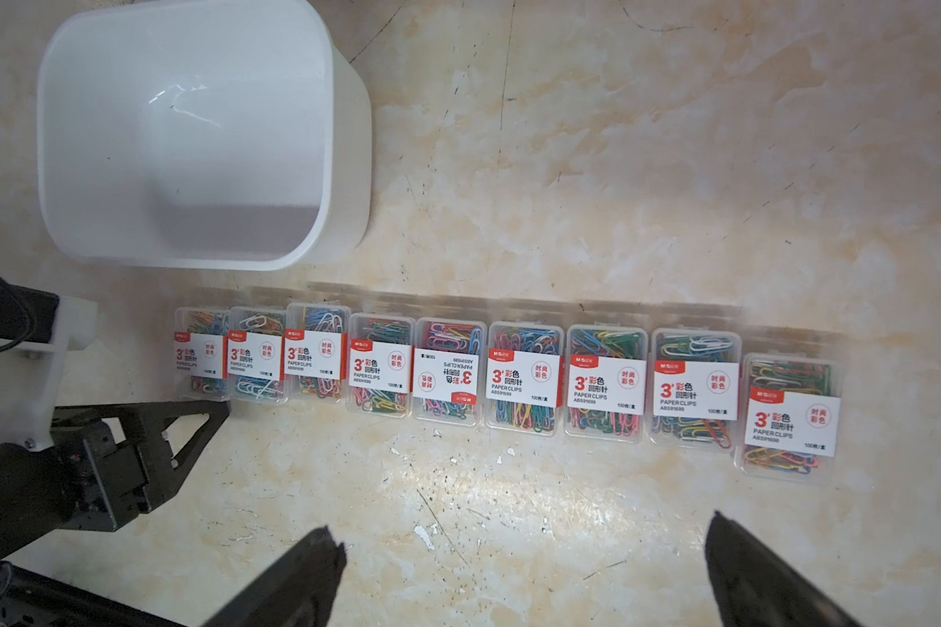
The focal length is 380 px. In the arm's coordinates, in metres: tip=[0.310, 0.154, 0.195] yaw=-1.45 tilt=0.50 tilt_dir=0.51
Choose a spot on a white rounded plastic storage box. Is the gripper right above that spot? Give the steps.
White rounded plastic storage box: at (183, 148)
Going straight down, the gripper lands at: (575, 412)
Offset right in the image ≈ -0.337 m
Offset up in the image ≈ 0.195 m
Image right, in the arm's axes = (cos(yaw), sin(yaw)) = (cos(-1.45), sin(-1.45)) = (0.121, -0.993)
Image up, in the arm's axes = (-sin(yaw), cos(yaw)) = (0.993, 0.121)
Move = offset right × image right + offset up × image up = -0.337 × (0.121, -0.993) + 0.195 × (0.993, 0.121) = (0.153, 0.358) m
Goal = tip + move = (0.310, 0.154) + (0.153, 0.358) = (0.463, 0.512) m
Length of the move = √(0.153² + 0.358²) = 0.389 m
Lined up (within 0.02 m)? 0.389 ≥ 0.02, so no
